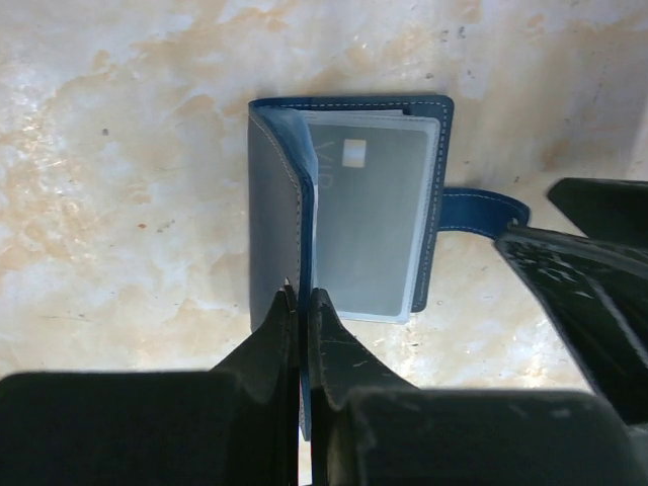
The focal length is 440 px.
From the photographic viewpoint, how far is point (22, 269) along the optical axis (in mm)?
183

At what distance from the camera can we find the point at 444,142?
0.189m

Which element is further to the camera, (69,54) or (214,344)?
(214,344)

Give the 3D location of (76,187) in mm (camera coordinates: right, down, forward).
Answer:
(-100, -22, 171)

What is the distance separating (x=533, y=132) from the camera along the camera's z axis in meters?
0.199

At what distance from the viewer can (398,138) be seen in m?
0.176

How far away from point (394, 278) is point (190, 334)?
0.340 feet

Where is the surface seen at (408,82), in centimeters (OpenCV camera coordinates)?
(3.4, -6.5, 17.7)

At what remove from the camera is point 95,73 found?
6.04 inches

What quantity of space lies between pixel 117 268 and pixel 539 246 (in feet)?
0.571

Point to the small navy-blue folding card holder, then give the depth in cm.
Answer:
[343, 203], 18.2 cm

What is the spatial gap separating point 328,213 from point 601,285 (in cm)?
10.2

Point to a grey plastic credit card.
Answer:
(375,233)

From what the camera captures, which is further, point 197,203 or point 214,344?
point 214,344

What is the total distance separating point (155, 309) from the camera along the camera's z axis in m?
0.205

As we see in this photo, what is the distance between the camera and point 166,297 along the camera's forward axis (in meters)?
0.203

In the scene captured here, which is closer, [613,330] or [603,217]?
[613,330]

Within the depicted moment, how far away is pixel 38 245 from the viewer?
0.179 m
